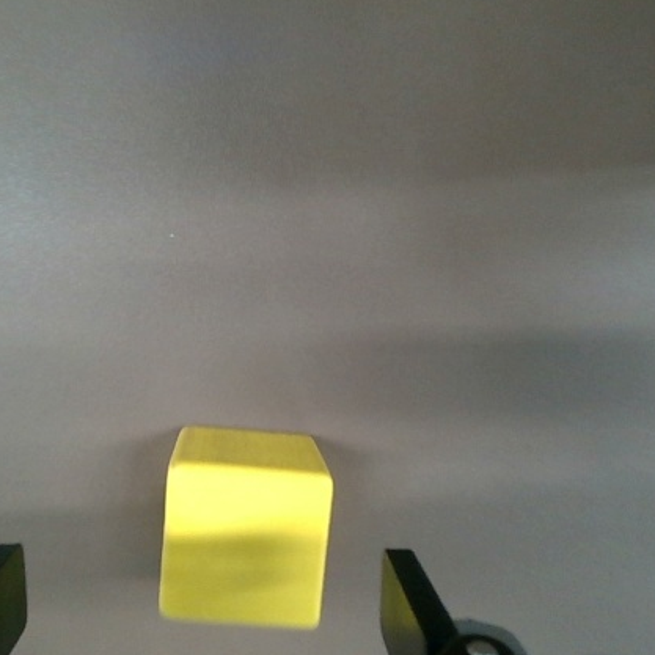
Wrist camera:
The gap from the gripper tips to the yellow block located at (245, 525) is around 2.1 centimeters.
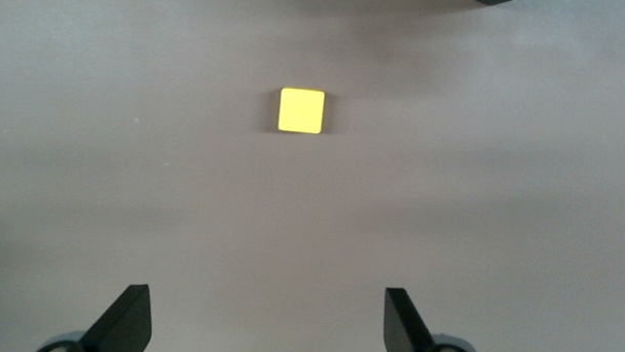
The gap from the gripper tips to the block located at (302, 109) is around 32.5 centimeters.
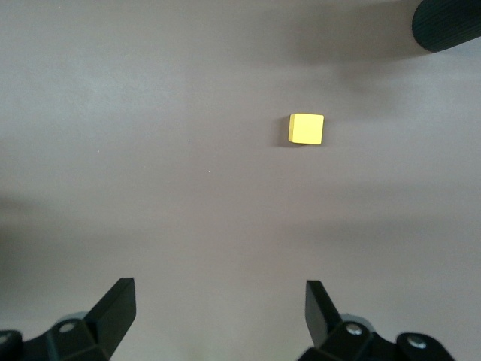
The gap from the gripper tips to the block located at (306, 129) is around 38.0 centimeters.
